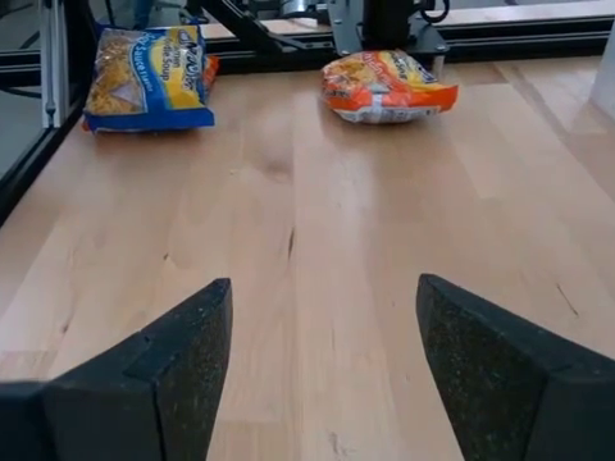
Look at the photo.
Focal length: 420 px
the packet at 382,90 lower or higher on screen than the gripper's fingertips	higher
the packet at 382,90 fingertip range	12 in
